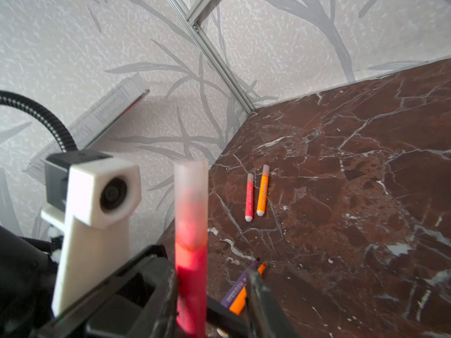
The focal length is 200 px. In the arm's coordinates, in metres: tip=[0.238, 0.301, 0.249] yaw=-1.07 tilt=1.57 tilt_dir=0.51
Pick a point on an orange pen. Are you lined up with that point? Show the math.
Orange pen: pixel (261, 205)
Where the gripper would land if it went straight down: (207, 276)
Offset right in the image ≈ -0.033 m, after correcting for the viewing angle (in raw pixels, the point is right of the landing spot)
Offset up in the image ≈ 0.277 m
Image right, in the arm's axes = (cos(yaw), sin(yaw)) = (cos(-1.07), sin(-1.07)) = (0.480, -0.877)
Image up, in the arm's axes = (-sin(yaw), cos(yaw)) = (0.877, 0.480)
Move = offset right × image right + offset up × image up = -0.033 × (0.480, -0.877) + 0.277 × (0.877, 0.480) = (0.227, 0.162) m
New position = tip + move = (0.238, 0.301) + (0.227, 0.162) = (0.465, 0.463) m
Length of the move = √(0.227² + 0.162²) = 0.279 m
Lined up (within 0.02 m)? 0.279 ≥ 0.02, so no
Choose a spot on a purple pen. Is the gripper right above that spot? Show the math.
Purple pen: pixel (231, 295)
Where the gripper would land if it went straight down: (207, 276)
Offset right in the image ≈ -0.133 m, after correcting for the viewing angle (in raw pixels, the point is right of the landing spot)
Offset up in the image ≈ 0.142 m, after correcting for the viewing angle (in raw pixels, the point is below the landing spot)
Image right, in the arm's axes = (cos(yaw), sin(yaw)) = (cos(-1.07), sin(-1.07)) = (0.480, -0.877)
Image up, in the arm's axes = (-sin(yaw), cos(yaw)) = (0.877, 0.480)
Move = offset right × image right + offset up × image up = -0.133 × (0.480, -0.877) + 0.142 × (0.877, 0.480) = (0.061, 0.185) m
New position = tip + move = (0.238, 0.301) + (0.061, 0.185) = (0.299, 0.486) m
Length of the move = √(0.061² + 0.185²) = 0.195 m
Lined up (within 0.02 m)? 0.195 ≥ 0.02, so no
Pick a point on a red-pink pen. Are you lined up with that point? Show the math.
Red-pink pen: pixel (251, 176)
Where the gripper would land if it went straight down: (207, 276)
Offset right in the image ≈ -0.033 m, after correcting for the viewing angle (in raw pixels, the point is right of the landing spot)
Offset up in the image ≈ 0.387 m
Image right, in the arm's axes = (cos(yaw), sin(yaw)) = (cos(-1.07), sin(-1.07)) = (0.480, -0.877)
Image up, in the arm's axes = (-sin(yaw), cos(yaw)) = (0.877, 0.480)
Move = offset right × image right + offset up × image up = -0.033 × (0.480, -0.877) + 0.387 × (0.877, 0.480) = (0.324, 0.215) m
New position = tip + move = (0.238, 0.301) + (0.324, 0.215) = (0.562, 0.516) m
Length of the move = √(0.324² + 0.215²) = 0.389 m
Lined up (within 0.02 m)? 0.389 ≥ 0.02, so no
